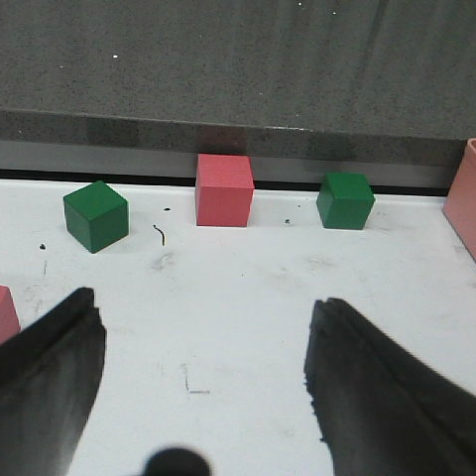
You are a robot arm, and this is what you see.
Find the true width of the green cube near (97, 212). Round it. Around 7 cm
